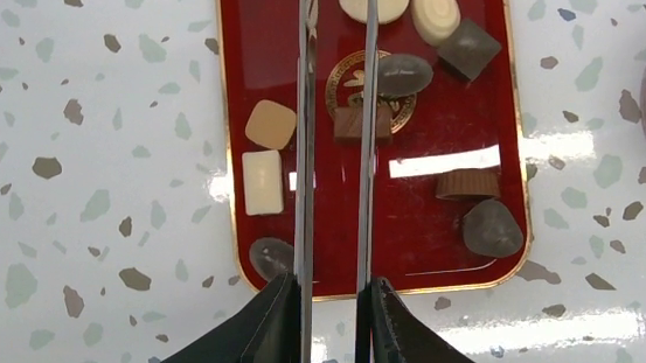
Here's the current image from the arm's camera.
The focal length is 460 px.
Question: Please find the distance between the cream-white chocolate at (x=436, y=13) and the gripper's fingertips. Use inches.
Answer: about 7 inches

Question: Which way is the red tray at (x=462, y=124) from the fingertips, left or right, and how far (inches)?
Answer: 3 inches right

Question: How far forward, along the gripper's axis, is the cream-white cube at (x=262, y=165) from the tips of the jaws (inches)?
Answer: about 4 inches

